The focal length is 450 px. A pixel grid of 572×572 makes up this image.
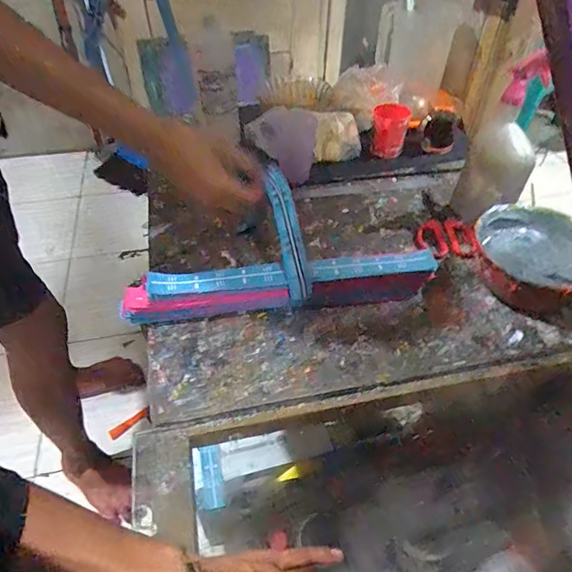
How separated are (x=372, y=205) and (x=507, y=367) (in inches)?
14.23

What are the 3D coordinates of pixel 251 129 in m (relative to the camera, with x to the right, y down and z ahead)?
(-0.066, -0.298, 0.867)

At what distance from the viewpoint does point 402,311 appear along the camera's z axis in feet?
2.09

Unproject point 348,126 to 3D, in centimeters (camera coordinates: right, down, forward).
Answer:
(12.0, -30.7, 87.7)

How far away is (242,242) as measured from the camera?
76.5 centimetres

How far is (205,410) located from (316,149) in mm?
555

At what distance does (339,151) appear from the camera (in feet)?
2.89

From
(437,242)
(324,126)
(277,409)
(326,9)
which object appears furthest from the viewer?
(326,9)

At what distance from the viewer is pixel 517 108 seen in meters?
0.68

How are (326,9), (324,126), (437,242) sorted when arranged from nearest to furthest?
(437,242), (324,126), (326,9)

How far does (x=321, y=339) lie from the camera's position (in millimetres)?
599

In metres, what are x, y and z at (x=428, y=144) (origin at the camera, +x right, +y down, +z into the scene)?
(0.286, -0.284, 0.915)

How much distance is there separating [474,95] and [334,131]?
0.36 meters

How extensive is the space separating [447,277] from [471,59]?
0.56 m

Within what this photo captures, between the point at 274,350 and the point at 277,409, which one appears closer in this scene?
the point at 277,409

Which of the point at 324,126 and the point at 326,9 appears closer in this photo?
the point at 324,126

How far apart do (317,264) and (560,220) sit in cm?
35.1

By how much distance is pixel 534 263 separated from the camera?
648mm

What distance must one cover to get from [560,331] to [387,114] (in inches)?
19.69

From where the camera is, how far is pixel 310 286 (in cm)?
62.5

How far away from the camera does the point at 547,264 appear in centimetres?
64.3

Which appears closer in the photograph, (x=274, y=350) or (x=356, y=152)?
(x=274, y=350)

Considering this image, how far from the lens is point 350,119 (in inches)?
35.38
